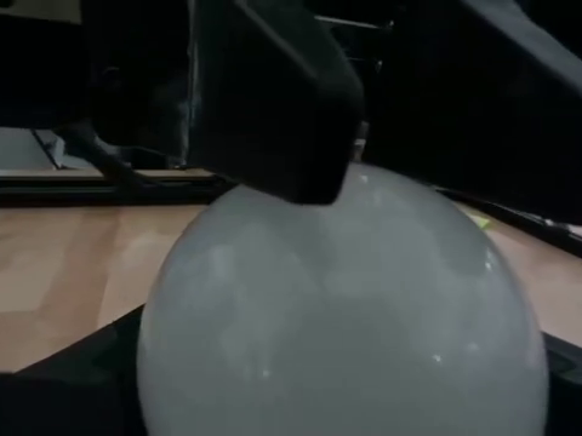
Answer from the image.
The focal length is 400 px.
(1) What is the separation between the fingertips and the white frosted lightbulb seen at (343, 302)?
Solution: ~56 millimetres
